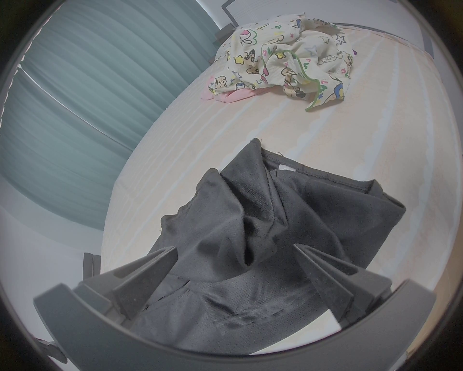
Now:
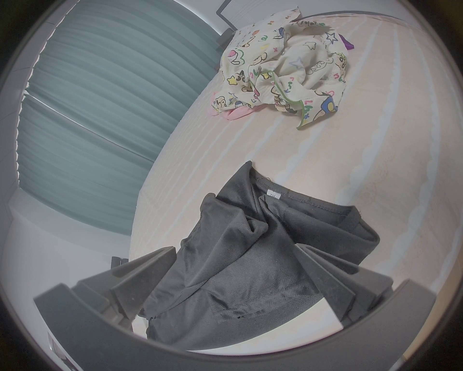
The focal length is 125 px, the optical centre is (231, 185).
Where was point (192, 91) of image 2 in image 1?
[183, 81]
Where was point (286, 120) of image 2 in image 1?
[292, 103]
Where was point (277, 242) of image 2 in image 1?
[301, 220]
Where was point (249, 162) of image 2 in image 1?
[256, 139]
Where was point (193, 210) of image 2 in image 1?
[178, 194]
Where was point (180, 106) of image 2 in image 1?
[168, 95]
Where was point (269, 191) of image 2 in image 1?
[281, 166]
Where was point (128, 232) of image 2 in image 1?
[102, 226]
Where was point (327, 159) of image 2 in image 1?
[340, 138]
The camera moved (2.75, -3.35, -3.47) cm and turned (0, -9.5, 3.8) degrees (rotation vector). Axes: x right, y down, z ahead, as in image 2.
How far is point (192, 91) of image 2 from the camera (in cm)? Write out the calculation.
Match in image 1: (183, 81)
Lens distortion: too large to triangulate
Depth ≈ 120.2 cm
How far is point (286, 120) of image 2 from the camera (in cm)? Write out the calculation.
Match in image 1: (292, 103)
Lens distortion: too large to triangulate
Depth ≈ 19.1 cm
